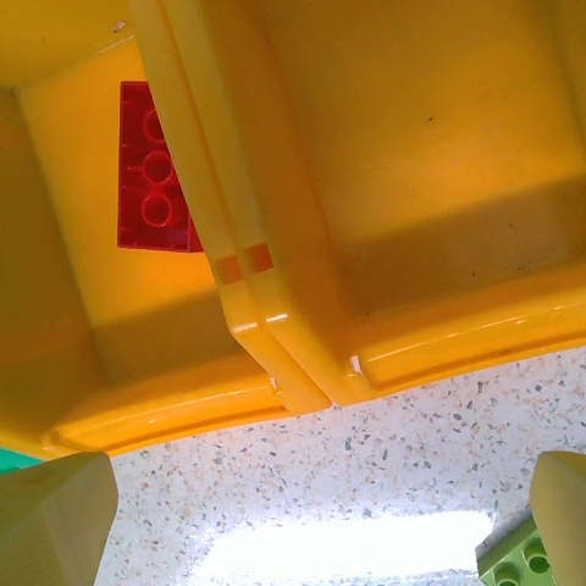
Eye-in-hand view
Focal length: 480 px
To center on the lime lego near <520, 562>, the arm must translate right.
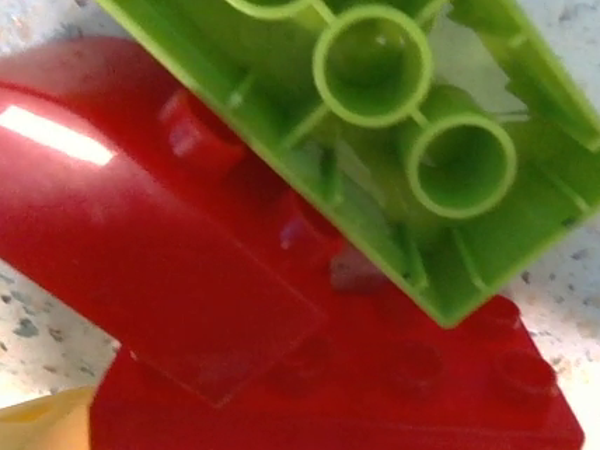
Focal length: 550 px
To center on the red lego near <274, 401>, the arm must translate left.
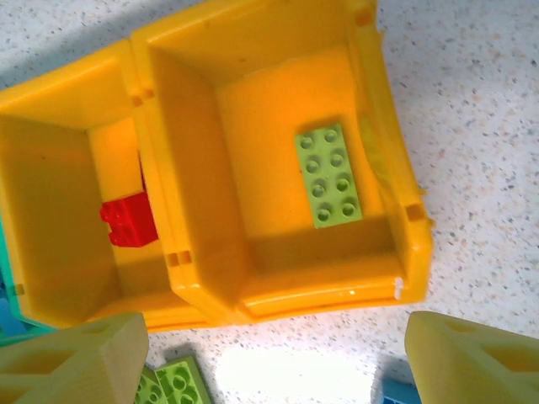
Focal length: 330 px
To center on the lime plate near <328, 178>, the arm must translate right.
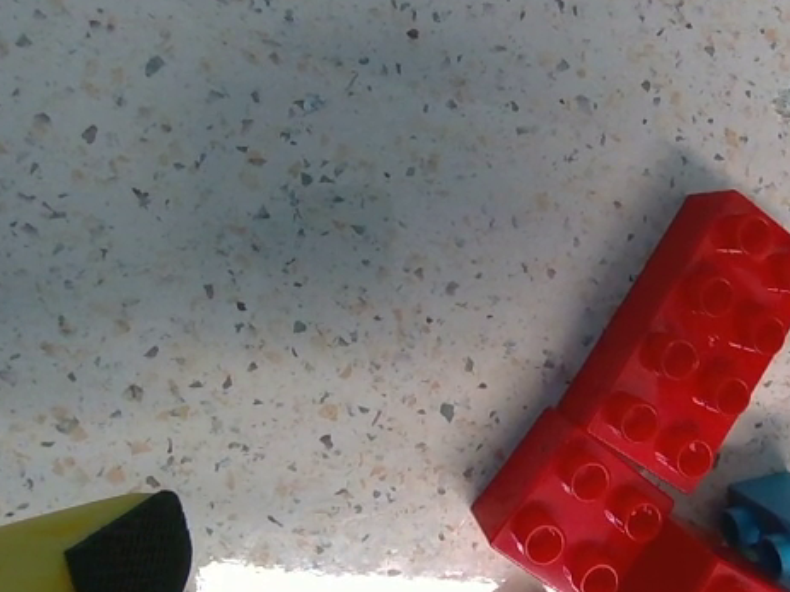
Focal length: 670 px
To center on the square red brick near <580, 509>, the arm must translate right.
